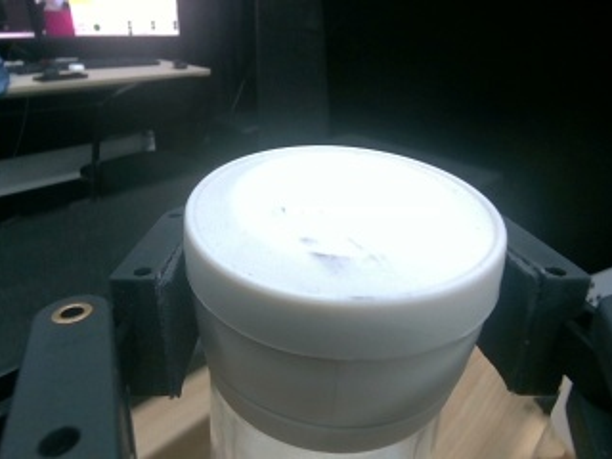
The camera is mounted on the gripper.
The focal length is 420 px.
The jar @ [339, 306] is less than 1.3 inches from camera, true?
No.
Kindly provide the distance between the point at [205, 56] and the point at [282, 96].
35.6 inches.
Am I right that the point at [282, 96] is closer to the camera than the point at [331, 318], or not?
No.
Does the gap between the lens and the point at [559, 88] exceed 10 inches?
Yes.
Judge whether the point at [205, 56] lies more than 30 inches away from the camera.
Yes.
